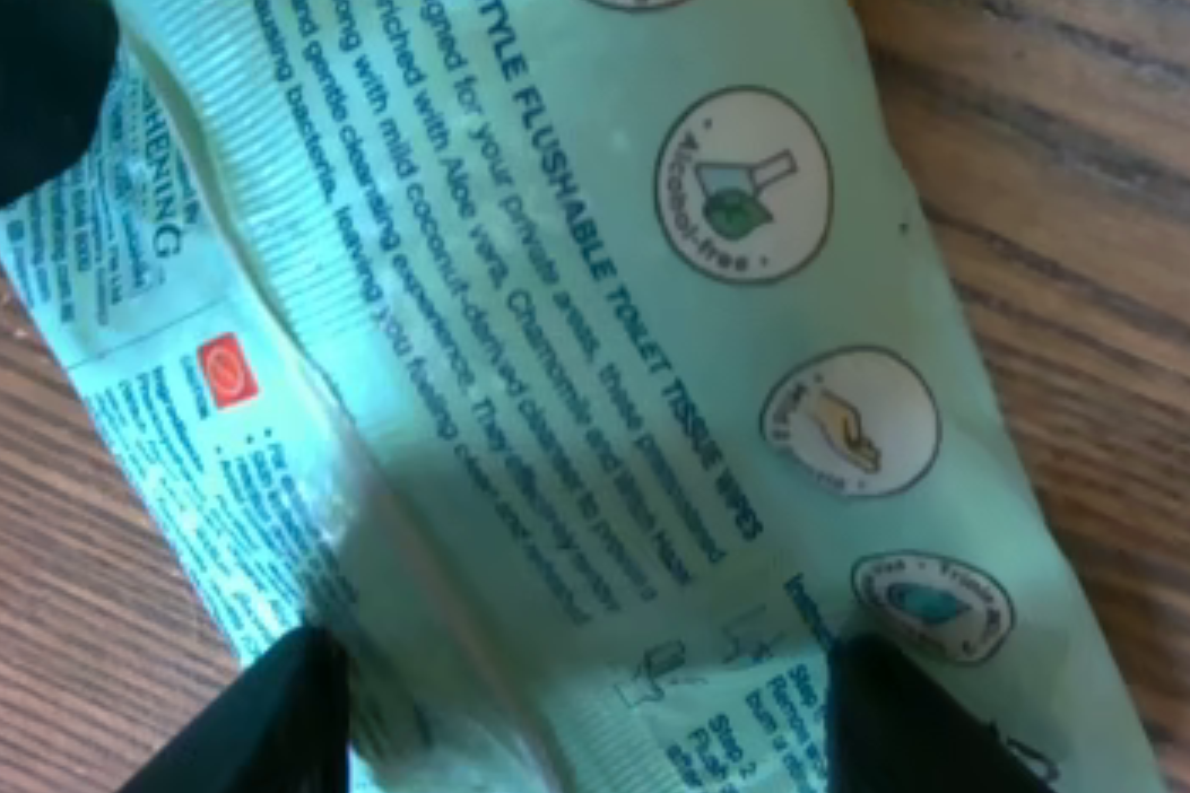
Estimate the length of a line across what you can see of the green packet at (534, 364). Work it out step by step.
Real size ≈ 6.8 cm
Edge pixels: (158, 516), (916, 212)
Apparent size = √((916 − 158)² + (516 − 212)²) = 817 px
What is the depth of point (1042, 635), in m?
0.085
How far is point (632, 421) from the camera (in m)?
0.078
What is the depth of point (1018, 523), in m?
0.083
